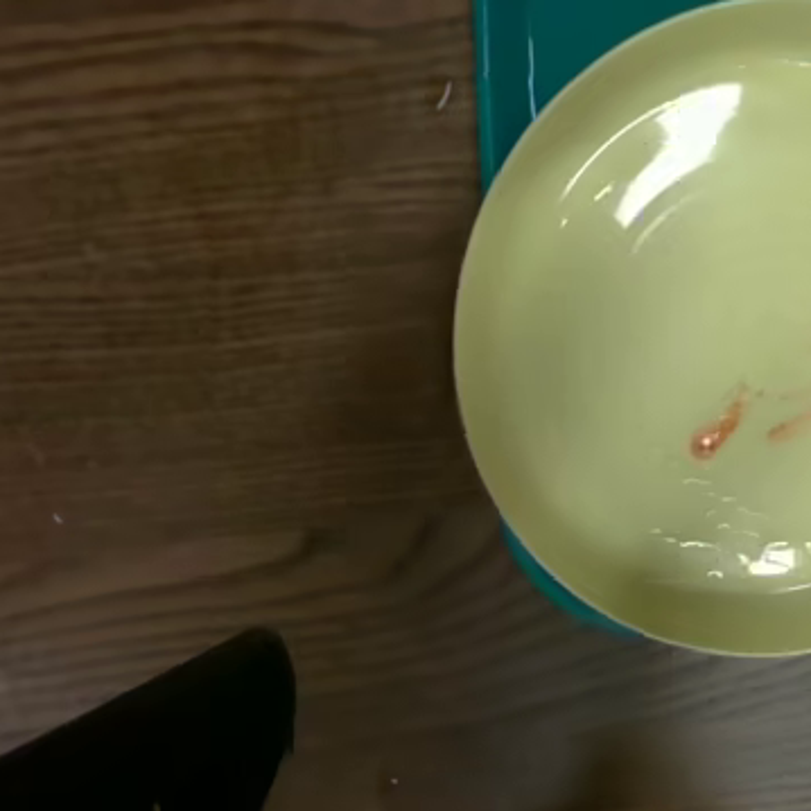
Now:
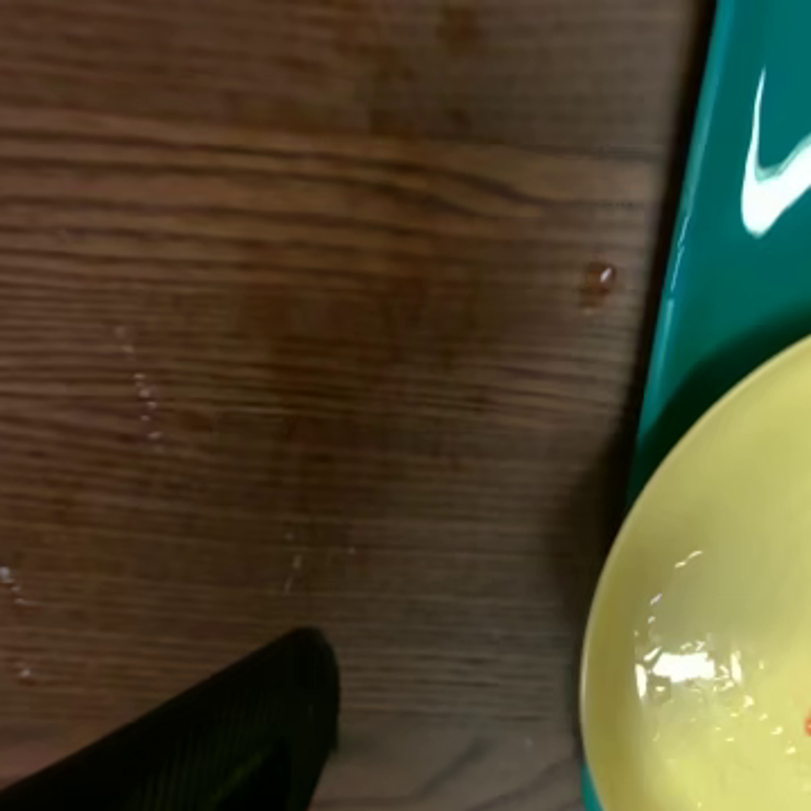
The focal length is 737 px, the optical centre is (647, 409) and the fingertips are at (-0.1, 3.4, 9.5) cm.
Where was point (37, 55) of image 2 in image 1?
out of view
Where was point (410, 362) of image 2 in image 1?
[298, 193]
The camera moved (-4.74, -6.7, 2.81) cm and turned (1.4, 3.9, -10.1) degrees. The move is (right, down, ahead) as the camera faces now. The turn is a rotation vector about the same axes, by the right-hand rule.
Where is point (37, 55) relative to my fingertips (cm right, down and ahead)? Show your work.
In image 1: out of view, so can't triangulate
Depth ≈ 16.8 cm
Right of the camera ≈ -14.1 cm
Down from the camera ≈ -8.2 cm
Offset = (right, down, depth) - fingertips = (-14.1, -8.2, 16.8) - (-0.1, 3.4, 9.5) = (-14.0, -11.6, 7.3) cm
Between the fingers? no
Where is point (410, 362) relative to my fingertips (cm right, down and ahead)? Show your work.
In image 1: (298, 193)
Lens distortion: small
Without the rotation = (298, 193) rotated by (-1.4, -3.9, 10.1) degrees = (281, 142)
Shift in y = 142 - 362 = -220 px
Pixels from centre = 142 - 409 = -267 px
Depth = (focal length × move down - pixels from centre × move ahead) / shift = (737 × (-6.7) - (-267) × 2.81) / (-220) = (-4937.9 - (-750.27)) / (-220) = -4187.63 / (-220) = 19.0 cm
Right of the camera = (x - centre x) × depth / focal length = (410 - 647) × 19.0 / 737 = -6.1 cm
Down from the camera = (y - centre y) × depth / focal length = (362 - 409) × 19.0 / 737 = -1.2 cm
Offset = (right, down, depth) - fingertips = (-6.1, -1.2, 19.0) - (-0.1, 3.4, 9.5) = (-6.0, -4.6, 9.5) cm
Between the fingers? no
